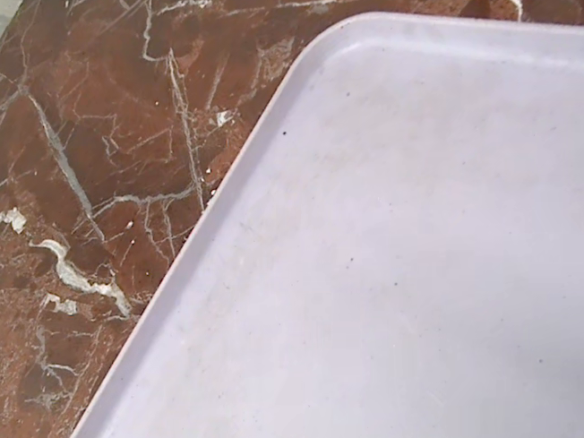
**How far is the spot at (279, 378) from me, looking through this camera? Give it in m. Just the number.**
0.246

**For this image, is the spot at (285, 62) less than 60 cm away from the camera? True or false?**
True

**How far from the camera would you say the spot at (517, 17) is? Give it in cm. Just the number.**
27.4

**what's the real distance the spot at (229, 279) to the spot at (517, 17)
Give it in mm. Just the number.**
163

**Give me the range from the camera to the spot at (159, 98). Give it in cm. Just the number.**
39.0

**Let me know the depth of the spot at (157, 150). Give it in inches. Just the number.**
14.4

